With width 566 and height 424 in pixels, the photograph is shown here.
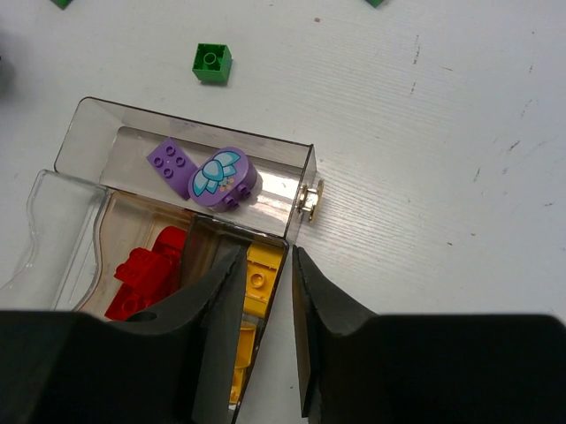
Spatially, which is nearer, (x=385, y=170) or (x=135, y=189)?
(x=385, y=170)

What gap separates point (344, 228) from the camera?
32.5 centimetres

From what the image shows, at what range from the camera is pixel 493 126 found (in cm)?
32.3

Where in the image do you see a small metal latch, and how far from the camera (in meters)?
[309,199], 0.298 meters

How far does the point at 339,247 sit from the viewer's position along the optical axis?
1.058 feet

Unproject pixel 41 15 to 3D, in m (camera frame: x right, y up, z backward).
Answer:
(-0.300, 0.250, -0.425)

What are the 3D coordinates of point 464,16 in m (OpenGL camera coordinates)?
(0.184, 0.204, -0.347)

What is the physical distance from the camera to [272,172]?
0.345 metres

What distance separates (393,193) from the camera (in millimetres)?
324

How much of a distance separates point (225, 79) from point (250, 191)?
0.412 ft

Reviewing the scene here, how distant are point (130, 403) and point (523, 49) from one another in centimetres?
42.5

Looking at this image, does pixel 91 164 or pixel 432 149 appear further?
pixel 91 164

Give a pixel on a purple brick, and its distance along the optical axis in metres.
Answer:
[168,164], 0.340 metres

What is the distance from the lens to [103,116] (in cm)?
35.2

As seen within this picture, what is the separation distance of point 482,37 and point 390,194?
0.186m

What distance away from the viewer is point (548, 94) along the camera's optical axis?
1.054 ft

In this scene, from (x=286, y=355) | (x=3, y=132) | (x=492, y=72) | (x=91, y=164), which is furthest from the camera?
(x=3, y=132)

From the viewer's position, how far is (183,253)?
0.272 meters

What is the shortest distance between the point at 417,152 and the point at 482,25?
149mm
